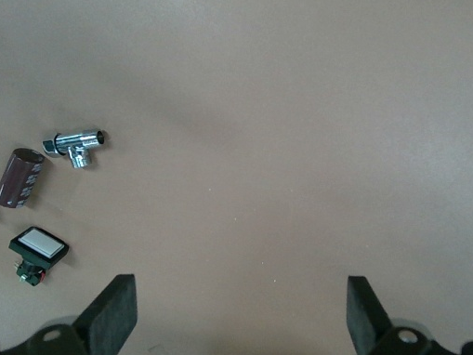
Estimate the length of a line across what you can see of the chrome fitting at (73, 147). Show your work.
Physical size ≈ 3.5 cm
Edge pixels: (72, 134), (76, 167)
Size in pixels = √((76 - 72)² + (167 - 134)²) = 33 px
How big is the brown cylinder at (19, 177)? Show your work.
Physical size ≈ 6.5 cm
Edge pixels: (8, 206), (30, 150)
Size in pixels = √((30 - 8)² + (206 - 150)²) = 60 px
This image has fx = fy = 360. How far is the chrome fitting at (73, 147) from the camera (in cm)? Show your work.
Depth = focal length · physical size / size in pixels = 360 · 3.5 / 33 = 38.2 cm
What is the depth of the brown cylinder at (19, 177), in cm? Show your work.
Depth = focal length · physical size / size in pixels = 360 · 6.5 / 60 = 39.0 cm
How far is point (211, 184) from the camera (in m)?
0.39
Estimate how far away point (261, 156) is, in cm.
37.8
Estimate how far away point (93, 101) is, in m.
0.38
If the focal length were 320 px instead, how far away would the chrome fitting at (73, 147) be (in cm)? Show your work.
Depth = focal length · physical size / size in pixels = 320 · 3.5 / 33 = 33.9 cm
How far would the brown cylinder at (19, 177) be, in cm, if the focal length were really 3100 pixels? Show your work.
Depth = focal length · physical size / size in pixels = 3100 · 6.5 / 60 = 335.8 cm
